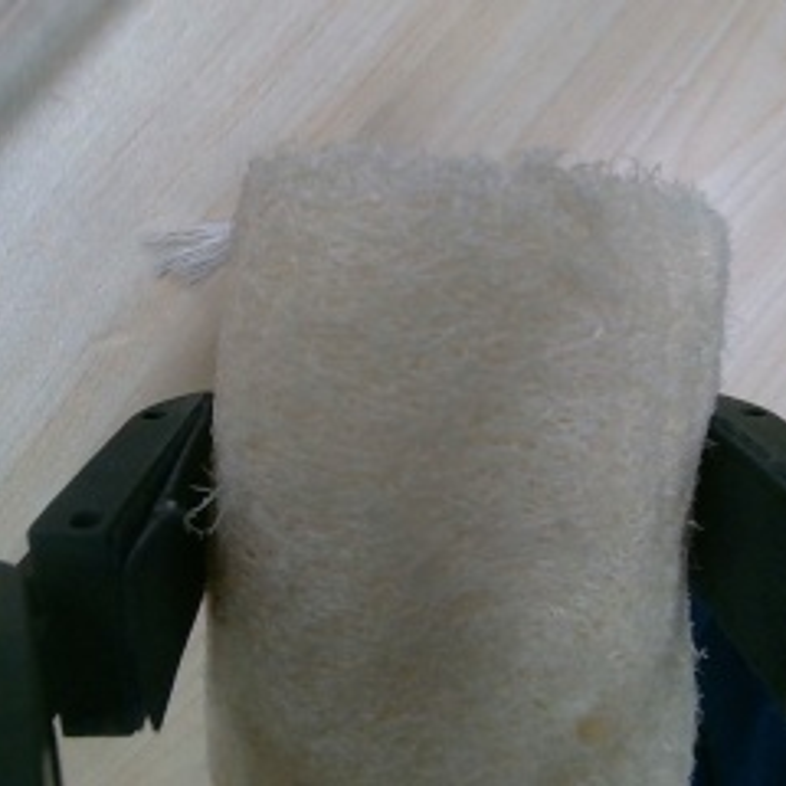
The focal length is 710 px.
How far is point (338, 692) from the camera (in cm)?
7.7
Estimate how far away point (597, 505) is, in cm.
7.4
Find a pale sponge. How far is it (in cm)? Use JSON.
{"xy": [476, 316], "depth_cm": 7.2}
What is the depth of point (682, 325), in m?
0.08
